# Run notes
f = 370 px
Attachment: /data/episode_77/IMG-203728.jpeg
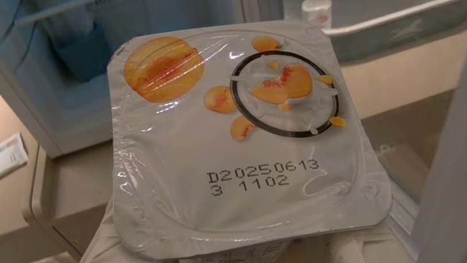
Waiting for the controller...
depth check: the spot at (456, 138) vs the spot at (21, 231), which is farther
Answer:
The spot at (21, 231)
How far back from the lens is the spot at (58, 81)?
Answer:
62.1cm
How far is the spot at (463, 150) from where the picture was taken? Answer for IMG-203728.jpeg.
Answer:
22.8cm
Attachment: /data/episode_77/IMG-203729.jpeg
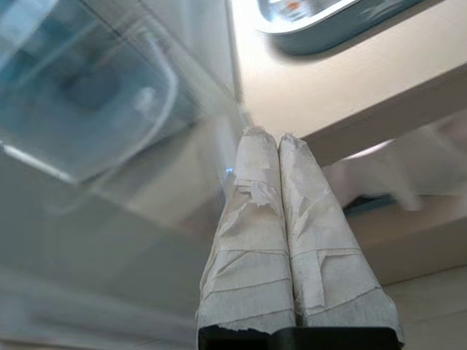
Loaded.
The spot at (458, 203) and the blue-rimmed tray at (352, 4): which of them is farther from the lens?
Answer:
The spot at (458, 203)
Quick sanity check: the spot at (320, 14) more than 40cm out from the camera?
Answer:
Yes
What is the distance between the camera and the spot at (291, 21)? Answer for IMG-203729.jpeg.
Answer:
55.0cm
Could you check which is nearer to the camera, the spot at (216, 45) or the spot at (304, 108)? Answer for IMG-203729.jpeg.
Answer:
The spot at (304, 108)
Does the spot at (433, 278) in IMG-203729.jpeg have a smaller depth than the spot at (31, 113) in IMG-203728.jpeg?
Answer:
No
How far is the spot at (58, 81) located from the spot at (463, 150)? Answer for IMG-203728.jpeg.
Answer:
59.3cm
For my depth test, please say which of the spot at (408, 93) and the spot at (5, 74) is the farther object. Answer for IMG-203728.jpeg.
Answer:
The spot at (408, 93)
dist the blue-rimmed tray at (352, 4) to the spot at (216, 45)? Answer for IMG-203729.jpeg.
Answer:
23.9cm
